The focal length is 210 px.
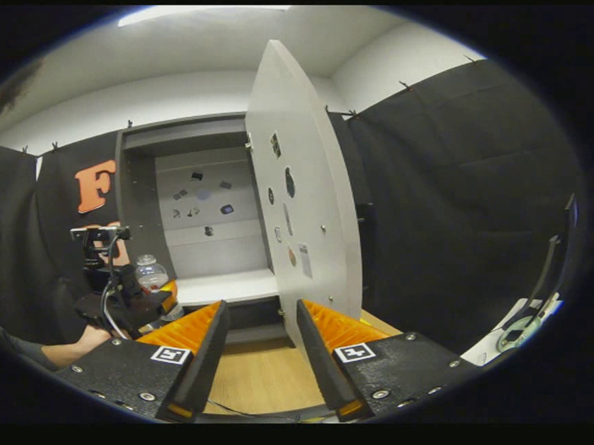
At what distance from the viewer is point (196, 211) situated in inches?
30.12

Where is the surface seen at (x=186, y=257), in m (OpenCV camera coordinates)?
(-0.446, 0.161, 0.749)

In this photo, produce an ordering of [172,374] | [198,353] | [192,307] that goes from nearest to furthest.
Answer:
[172,374] → [198,353] → [192,307]

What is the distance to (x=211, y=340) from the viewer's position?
0.276 ft

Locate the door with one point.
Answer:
(306, 194)

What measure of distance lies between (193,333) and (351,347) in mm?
84

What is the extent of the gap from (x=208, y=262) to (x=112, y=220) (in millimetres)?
490

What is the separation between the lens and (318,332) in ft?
0.319

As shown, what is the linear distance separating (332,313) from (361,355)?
0.058m

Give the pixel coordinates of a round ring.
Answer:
(518,327)

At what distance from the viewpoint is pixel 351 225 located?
6.93 inches

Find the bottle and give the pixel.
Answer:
[150, 274]

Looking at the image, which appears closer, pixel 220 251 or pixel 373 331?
pixel 373 331

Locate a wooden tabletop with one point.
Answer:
(258, 375)

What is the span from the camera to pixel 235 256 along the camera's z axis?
834 millimetres

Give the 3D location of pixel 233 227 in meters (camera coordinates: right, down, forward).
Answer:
(-0.259, 0.025, 0.827)

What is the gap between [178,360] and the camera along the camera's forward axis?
0.053 m

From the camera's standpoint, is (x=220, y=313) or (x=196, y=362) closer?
(x=196, y=362)

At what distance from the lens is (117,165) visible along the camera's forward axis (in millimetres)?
358

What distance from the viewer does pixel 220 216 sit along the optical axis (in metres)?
0.806
